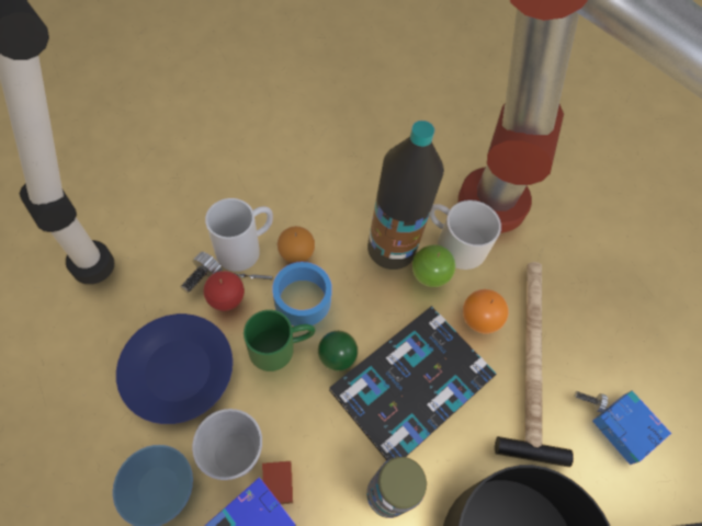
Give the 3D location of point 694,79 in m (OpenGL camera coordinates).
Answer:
(0.417, 0.223, -0.678)

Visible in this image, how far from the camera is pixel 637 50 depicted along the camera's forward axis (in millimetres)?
678

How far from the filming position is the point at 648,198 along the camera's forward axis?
108.7 cm

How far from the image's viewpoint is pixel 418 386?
864mm

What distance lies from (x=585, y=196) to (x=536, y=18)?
0.507m

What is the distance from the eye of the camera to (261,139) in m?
1.092

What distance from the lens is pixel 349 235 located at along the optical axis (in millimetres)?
1003

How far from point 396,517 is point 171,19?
43.46 inches

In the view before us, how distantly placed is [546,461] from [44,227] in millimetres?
786

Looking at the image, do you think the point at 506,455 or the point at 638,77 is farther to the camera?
the point at 638,77

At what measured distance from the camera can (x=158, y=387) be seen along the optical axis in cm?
84.8

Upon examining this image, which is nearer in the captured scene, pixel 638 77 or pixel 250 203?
pixel 250 203

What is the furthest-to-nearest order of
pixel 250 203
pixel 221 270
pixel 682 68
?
pixel 250 203
pixel 221 270
pixel 682 68

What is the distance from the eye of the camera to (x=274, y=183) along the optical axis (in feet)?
3.428

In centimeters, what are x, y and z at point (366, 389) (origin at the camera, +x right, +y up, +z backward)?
(2.4, -19.4, -85.6)

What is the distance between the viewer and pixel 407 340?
0.898m

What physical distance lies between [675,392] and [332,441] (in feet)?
1.832
